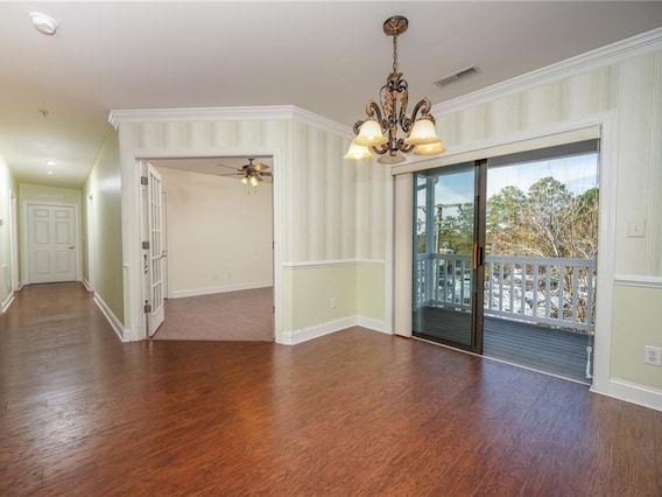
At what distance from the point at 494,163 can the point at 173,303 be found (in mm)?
5367

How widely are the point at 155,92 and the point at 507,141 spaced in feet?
10.2

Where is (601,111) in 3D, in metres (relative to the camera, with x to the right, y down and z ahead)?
(1.95, -0.99, 2.43)

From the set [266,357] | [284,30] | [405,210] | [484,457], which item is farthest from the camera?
[405,210]

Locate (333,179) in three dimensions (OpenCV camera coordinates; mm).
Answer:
(26, -817, 3831)

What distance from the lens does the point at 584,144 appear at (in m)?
3.35

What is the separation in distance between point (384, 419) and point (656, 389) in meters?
1.84

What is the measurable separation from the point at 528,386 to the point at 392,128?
7.15ft

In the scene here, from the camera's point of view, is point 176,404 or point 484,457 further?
point 176,404

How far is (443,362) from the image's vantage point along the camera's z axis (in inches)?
118

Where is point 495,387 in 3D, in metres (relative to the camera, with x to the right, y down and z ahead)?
(1.24, 1.05, 2.51)

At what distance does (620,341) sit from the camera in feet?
7.86

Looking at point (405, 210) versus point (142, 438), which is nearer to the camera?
point (142, 438)

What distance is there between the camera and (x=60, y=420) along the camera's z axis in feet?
6.35

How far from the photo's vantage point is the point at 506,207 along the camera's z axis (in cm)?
458

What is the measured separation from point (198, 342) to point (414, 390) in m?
2.28

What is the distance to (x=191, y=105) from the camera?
3.15m

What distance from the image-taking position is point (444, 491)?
149 centimetres

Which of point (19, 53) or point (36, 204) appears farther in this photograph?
point (36, 204)

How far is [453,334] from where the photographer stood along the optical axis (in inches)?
135

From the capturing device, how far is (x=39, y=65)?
2352mm

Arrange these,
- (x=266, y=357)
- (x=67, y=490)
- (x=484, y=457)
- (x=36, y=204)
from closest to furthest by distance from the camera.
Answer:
(x=67, y=490) → (x=484, y=457) → (x=266, y=357) → (x=36, y=204)

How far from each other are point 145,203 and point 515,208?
4650mm
